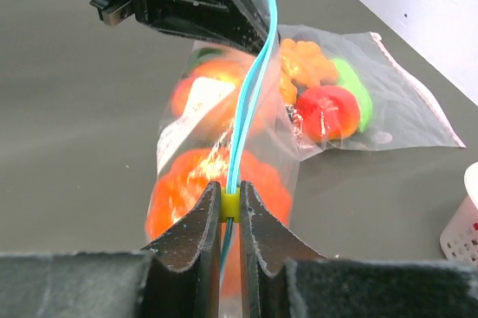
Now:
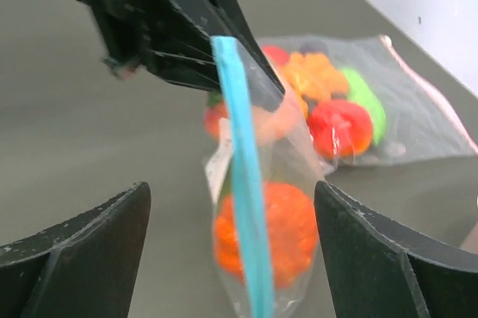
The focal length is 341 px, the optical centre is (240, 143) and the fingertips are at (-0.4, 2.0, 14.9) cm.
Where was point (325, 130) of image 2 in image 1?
[313, 113]
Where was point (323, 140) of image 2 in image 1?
[312, 122]
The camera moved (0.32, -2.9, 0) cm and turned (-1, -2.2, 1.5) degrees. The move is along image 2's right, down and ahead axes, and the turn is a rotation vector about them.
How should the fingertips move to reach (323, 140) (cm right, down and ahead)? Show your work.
Same point in image 1: (312, 122)
Lens distortion: small
Without the rotation = (312, 122) rotated by (1, 2.2, -1.5) degrees = (325, 114)
Disparity in y = 114 − 140 = -26 px
Pixels from centre = 114 − 143 = -29 px
Depth = (focal length × move down − pixels from centre × move ahead) / disparity = (341 × (-2.9) − (-29) × 0) / (-26) = (-988.9 − 0) / (-26) = -988.9 / (-26) = 38.0 cm
Right of the camera = (x − centre x) × depth / focal length = (323 − 240) × 38.0 / 341 = 9.2 cm
Down from the camera = (y − centre y) × depth / focal length = (140 − 143) × 38.0 / 341 = -0.3 cm
From the fingertips = (right, down, depth) − fingertips = (9.2, -0.3, 38.0) − (-0.4, 2.0, 14.9) = (9.6, -2.3, 23.1) cm
Between the fingers? no
